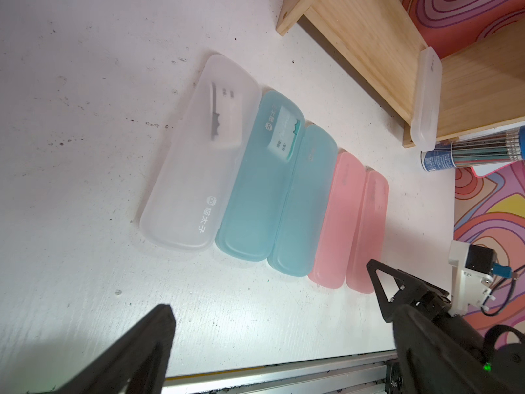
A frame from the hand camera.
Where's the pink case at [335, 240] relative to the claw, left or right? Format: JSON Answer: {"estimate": "right"}
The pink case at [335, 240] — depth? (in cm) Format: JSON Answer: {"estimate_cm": 37.1}
